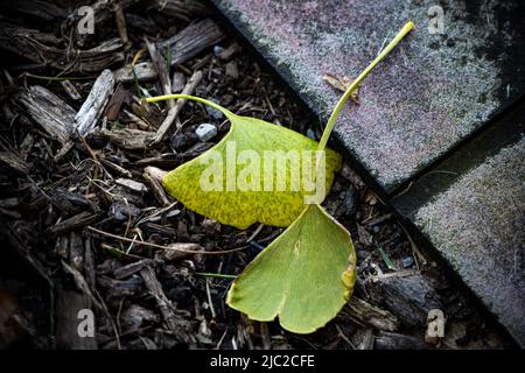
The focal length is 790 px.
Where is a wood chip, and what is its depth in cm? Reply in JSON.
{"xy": [95, 104], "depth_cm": 31.8}
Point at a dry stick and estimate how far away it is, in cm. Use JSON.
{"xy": [166, 247], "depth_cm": 29.5}
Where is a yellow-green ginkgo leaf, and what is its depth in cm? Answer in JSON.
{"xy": [253, 174], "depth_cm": 29.7}
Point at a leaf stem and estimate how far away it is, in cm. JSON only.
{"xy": [358, 82], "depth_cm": 29.9}
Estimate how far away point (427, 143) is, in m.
0.31
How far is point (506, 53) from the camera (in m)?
0.32
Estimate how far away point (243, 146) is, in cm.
29.9
